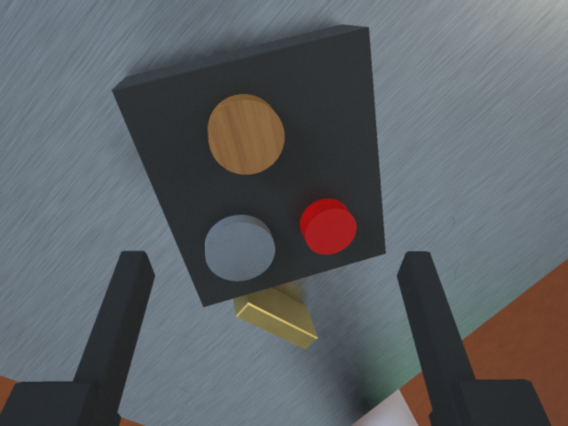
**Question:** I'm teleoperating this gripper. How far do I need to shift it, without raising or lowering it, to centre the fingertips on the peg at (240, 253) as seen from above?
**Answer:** 2.1 cm.

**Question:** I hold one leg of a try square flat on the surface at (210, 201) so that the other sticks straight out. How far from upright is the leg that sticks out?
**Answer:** 0 deg.

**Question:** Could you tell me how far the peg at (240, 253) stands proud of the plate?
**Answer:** 0.8 cm.

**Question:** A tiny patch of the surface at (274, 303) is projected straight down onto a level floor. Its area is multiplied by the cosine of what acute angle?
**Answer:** 90 deg.

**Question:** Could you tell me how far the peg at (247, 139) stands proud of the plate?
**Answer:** 1.2 cm.

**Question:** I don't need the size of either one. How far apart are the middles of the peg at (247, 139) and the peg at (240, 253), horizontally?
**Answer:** 5.8 cm.

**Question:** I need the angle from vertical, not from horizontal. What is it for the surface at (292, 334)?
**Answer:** 90 deg.

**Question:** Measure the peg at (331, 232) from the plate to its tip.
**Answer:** 1.1 cm.

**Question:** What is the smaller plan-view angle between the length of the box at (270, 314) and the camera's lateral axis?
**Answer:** 41 deg.

